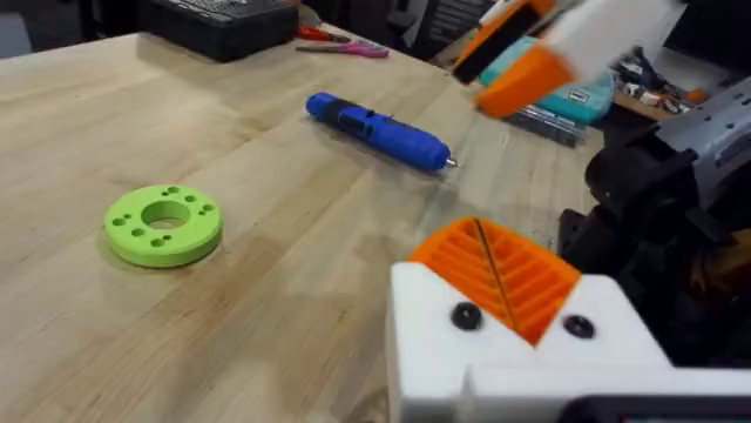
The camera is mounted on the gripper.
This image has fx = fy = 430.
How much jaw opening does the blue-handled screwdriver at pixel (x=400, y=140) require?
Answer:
41 mm
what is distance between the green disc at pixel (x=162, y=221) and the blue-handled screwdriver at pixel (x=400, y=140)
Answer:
294 mm
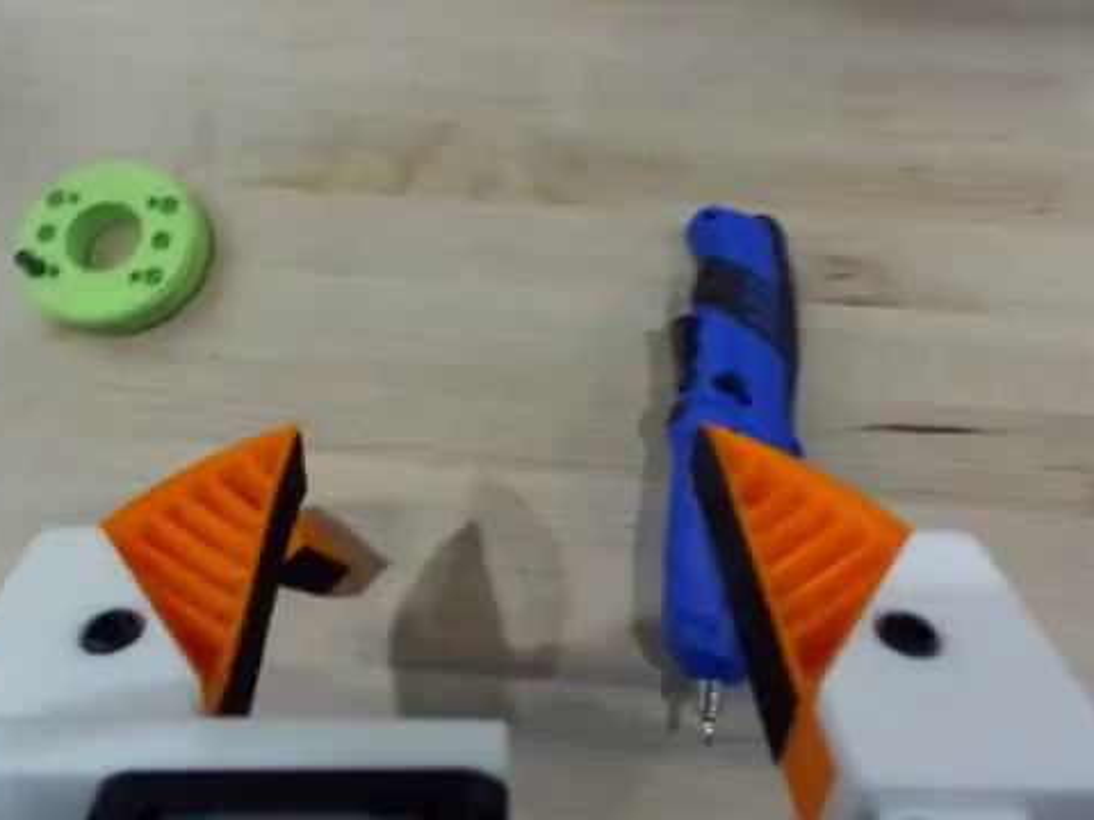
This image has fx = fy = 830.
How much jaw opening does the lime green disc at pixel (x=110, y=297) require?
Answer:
85 mm
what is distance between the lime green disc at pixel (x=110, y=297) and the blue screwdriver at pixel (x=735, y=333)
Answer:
283 mm
